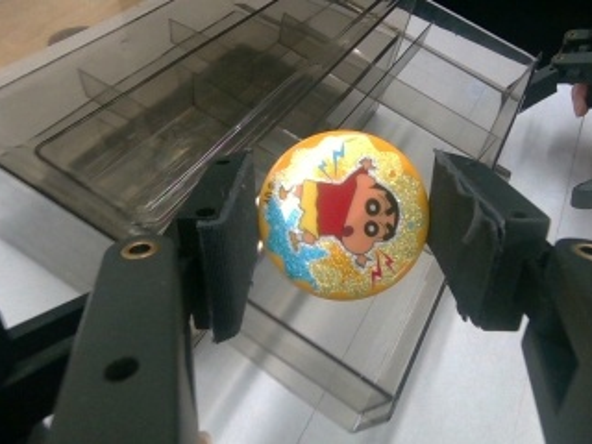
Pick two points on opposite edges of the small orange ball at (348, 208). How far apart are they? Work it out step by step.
Physical size ≈ 3.9 cm
Endpoints: (285, 272), (402, 156)
Size in pixels = √((402 − 285)² + (272 − 156)²) = 165 px
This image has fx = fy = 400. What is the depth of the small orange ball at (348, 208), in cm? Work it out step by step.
Distance from the camera = focal length × physical size / size in pixels = 400 × 3.9 / 165 = 9.5 cm
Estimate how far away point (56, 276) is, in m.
0.202
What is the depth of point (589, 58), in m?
0.258
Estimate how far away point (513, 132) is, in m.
0.346
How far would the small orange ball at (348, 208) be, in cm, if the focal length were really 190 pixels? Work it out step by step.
Distance from the camera = focal length × physical size / size in pixels = 190 × 3.9 / 165 = 4.5 cm
